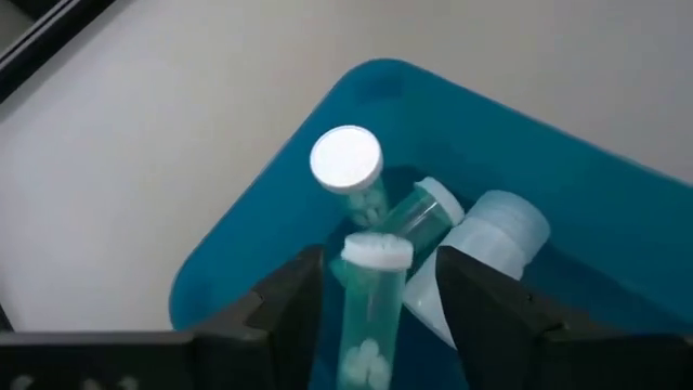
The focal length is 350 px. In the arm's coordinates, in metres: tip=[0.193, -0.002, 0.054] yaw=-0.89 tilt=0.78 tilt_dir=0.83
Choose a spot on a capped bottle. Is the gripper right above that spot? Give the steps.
Capped bottle: at (373, 297)
Going straight down, the gripper lands at: (386, 276)
Offset right in the image ~ -0.005 m
Offset up in the image ~ -0.008 m
Image right, in the arm's axes = (cos(yaw), sin(yaw)) = (cos(-0.89), sin(-0.89)) = (0.629, -0.777)
Image up, in the arm's axes = (-sin(yaw), cos(yaw)) = (0.777, 0.629)
Move = offset right * image right + offset up * image up = -0.005 * (0.629, -0.777) + (-0.008) * (0.777, 0.629) = (-0.009, -0.001) m
Target = tip + move = (0.193, -0.002) + (-0.009, -0.001) = (0.184, -0.003) m
Length of the move = sqrt((-0.009)**2 + (-0.001)**2) = 0.009 m
Lined up (within 0.02 m)? 0.009 < 0.02, so yes
